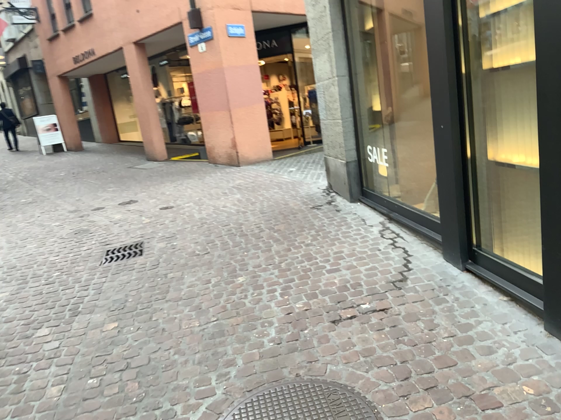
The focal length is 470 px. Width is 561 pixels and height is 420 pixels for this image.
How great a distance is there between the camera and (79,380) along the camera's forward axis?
2535 millimetres

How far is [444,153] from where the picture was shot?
2.99 m

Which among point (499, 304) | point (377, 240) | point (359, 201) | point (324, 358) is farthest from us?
point (359, 201)

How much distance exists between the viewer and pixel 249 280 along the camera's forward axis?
3459 mm

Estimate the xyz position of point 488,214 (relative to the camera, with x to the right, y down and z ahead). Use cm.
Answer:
(139, 3, 306)

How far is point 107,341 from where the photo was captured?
2.90 meters

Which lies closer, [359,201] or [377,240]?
[377,240]

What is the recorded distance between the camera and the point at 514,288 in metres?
2.59

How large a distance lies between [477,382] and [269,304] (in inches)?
54.0

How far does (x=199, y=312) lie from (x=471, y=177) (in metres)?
1.97

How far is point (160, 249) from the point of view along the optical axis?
4.50 meters

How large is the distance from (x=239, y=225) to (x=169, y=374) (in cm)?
252

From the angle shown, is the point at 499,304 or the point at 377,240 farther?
the point at 377,240

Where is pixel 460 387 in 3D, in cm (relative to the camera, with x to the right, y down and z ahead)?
(79, 76, 201)

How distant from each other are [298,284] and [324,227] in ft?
4.04

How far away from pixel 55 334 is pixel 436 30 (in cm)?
305

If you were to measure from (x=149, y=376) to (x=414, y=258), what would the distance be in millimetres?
1975

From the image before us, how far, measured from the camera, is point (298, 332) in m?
2.65

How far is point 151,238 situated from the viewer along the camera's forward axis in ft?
16.1

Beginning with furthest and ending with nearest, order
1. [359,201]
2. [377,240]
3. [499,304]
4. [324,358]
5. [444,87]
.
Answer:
1. [359,201]
2. [377,240]
3. [444,87]
4. [499,304]
5. [324,358]

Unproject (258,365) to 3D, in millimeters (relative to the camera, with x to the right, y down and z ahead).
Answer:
(-87, 799, 2412)

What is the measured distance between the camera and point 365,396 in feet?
6.80

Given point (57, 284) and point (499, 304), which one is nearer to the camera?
point (499, 304)
